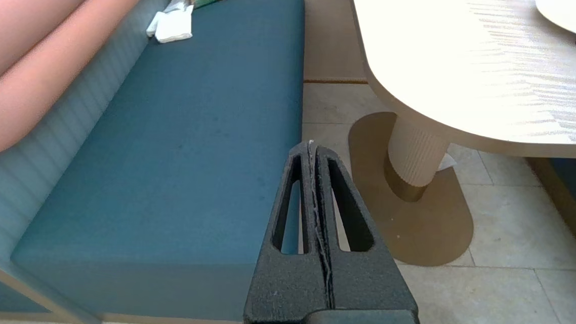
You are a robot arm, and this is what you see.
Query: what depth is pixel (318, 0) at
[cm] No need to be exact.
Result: Roughly 140 cm from the viewpoint.
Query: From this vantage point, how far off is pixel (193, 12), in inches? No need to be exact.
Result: Looks like 47 in.
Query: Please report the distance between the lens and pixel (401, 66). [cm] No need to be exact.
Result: About 44 cm from the camera.
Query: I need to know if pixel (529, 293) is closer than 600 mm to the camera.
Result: no
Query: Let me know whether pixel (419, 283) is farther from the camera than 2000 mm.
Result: no
